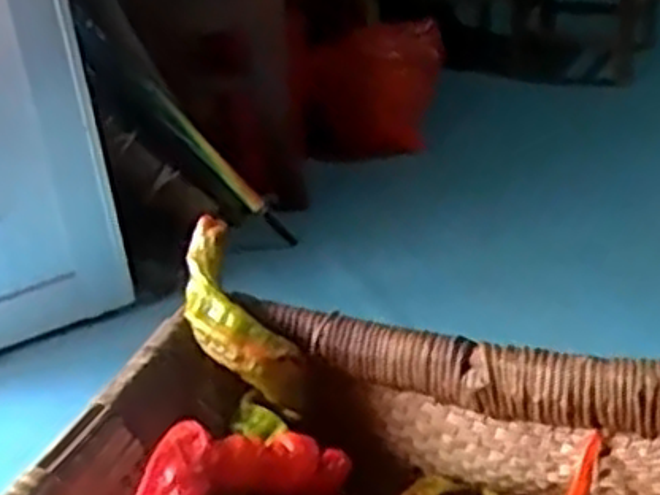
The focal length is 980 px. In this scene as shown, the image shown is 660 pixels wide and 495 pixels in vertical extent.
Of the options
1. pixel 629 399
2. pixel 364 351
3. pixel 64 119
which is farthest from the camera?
pixel 64 119

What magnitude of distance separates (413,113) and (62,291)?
2.810 ft

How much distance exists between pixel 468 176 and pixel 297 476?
1.673 m

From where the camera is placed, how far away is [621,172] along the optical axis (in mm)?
2291

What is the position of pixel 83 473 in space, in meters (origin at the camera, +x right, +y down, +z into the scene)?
(-0.133, 0.123, 0.557)

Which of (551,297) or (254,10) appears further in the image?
(551,297)

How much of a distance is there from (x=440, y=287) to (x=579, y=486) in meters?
1.196

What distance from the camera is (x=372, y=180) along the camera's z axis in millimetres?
2024

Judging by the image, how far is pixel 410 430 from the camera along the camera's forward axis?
643mm

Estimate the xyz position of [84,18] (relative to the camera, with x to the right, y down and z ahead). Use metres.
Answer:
(-0.361, -0.340, 1.492)

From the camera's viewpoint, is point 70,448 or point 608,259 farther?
point 608,259

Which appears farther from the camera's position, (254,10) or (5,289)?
(254,10)

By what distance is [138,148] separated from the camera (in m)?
1.698

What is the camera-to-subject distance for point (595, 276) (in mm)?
1884

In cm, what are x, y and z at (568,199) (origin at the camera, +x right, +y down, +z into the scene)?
(54.3, -11.0, 218.8)

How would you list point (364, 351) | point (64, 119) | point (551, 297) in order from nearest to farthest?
point (364, 351) → point (64, 119) → point (551, 297)

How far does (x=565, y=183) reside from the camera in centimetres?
224.6

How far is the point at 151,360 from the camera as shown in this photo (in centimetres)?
63.1

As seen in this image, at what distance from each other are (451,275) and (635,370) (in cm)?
124.7

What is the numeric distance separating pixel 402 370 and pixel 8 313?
1016 mm

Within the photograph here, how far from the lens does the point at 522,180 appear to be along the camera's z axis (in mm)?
2237

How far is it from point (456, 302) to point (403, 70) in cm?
51.3

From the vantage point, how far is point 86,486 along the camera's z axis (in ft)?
1.823
